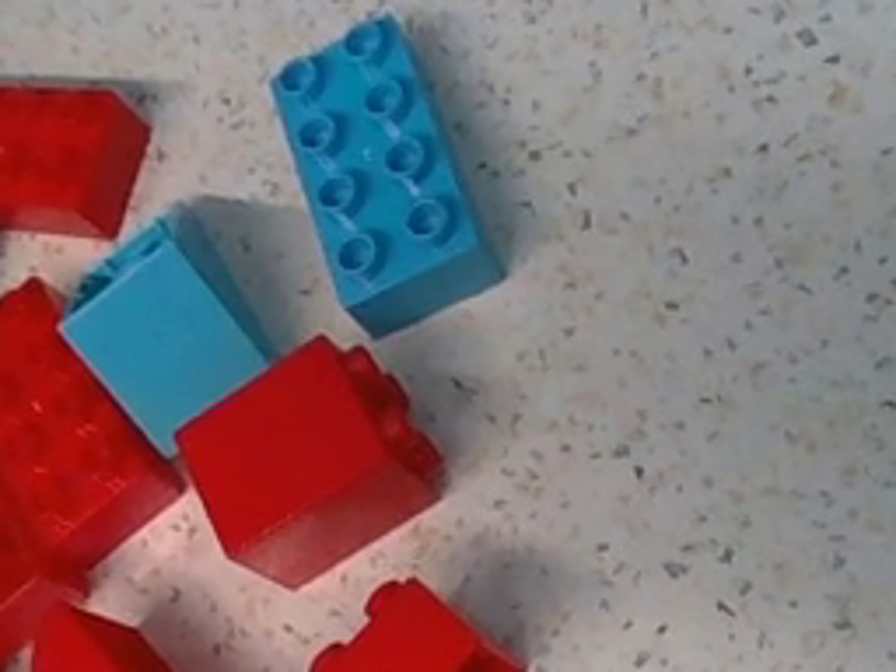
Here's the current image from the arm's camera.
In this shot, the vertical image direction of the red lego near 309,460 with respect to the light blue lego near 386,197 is down.
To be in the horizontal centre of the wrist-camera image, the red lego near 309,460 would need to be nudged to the right.
